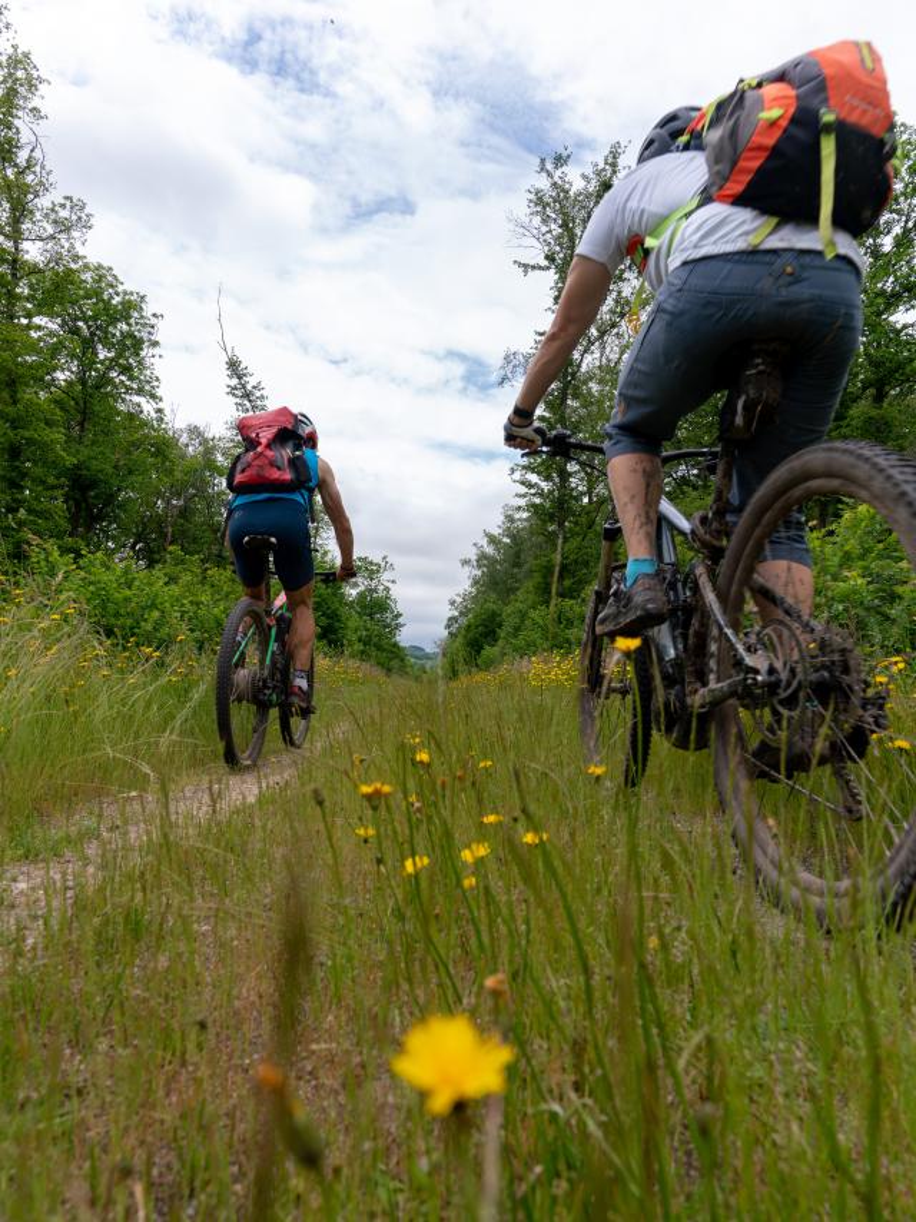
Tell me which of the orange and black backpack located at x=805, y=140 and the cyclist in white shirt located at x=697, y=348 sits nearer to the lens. orange and black backpack
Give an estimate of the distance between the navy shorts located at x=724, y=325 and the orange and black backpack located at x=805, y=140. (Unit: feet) 1.1
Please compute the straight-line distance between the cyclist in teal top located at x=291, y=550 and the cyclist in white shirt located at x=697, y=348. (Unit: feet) 8.3
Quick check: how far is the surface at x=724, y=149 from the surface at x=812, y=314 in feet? 1.2
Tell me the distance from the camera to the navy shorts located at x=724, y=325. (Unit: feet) 5.5
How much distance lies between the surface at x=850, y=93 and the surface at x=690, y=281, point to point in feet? 1.3
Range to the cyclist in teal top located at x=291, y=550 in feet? 12.8
